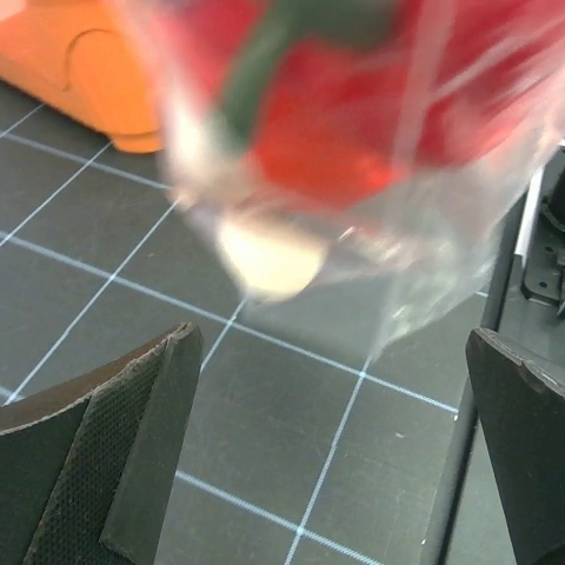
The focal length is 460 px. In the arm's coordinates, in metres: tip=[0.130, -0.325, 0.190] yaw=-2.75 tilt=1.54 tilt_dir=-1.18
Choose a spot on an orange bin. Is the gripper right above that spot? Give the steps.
Orange bin: at (65, 52)
Going straight down, the gripper lands at: (333, 486)
Gap right in the image ≈ -0.212 m
Gap up in the image ≈ 0.291 m
Image right, in the arm's axes = (cos(yaw), sin(yaw)) = (cos(-2.75), sin(-2.75)) = (-0.924, -0.382)
Image up, in the arm's axes = (-sin(yaw), cos(yaw)) = (0.382, -0.924)
Move = gap right · image right + gap up · image up = -0.212 · (-0.924, -0.382) + 0.291 · (0.382, -0.924) = (0.307, -0.188) m
New position = tip + move = (0.130, -0.325) + (0.307, -0.188) = (0.437, -0.513) m
Distance to move = √(0.307² + (-0.188)²) = 0.360 m
Lined up (within 0.02 m)? 0.360 ≥ 0.02, so no
